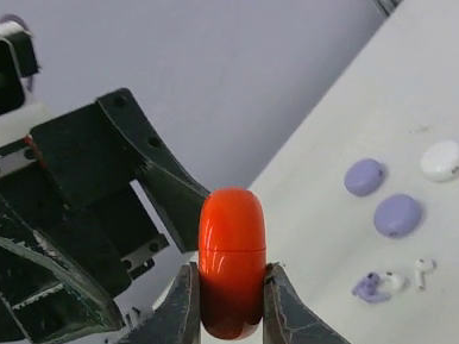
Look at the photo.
**Someone named the side of the lilac earbud at (400,212) that the orange earbud at (233,233) is on and got it wrong. Which side did they name, right or left?
[1] left
[2] right**
[2] right

**Adding atmospheric haze in post, where far objects fade toward gray, which of the orange earbud at (233,233) or the lilac earbud at (400,212) would keep more of its original color?
[1] the lilac earbud
[2] the orange earbud**
[2] the orange earbud

**If a cursor moved straight across the picture from right to left, would it pass the orange earbud at (233,233) before the lilac earbud at (400,212)?
[1] no
[2] yes**
[1] no

